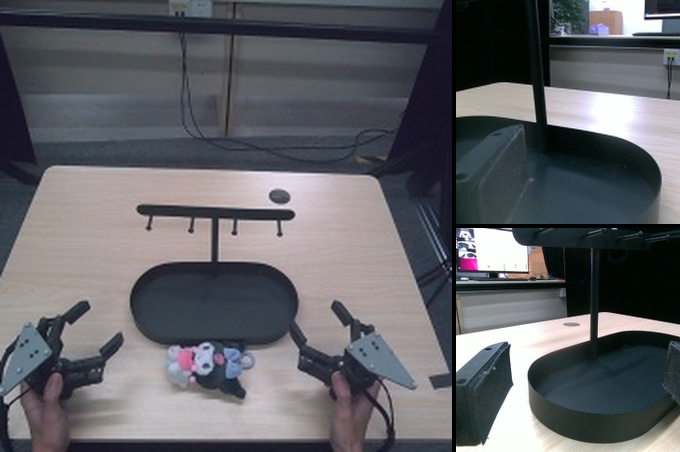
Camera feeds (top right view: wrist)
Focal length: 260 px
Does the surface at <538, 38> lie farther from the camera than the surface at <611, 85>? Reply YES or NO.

NO

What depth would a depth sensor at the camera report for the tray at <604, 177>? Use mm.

It's about 239 mm away.

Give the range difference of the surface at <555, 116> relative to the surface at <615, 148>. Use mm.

Roughly 197 mm farther from the camera.

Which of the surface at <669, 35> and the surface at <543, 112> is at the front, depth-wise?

The surface at <543, 112> is nearer.

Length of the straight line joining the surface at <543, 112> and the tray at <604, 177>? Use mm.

Somewhere around 97 mm.

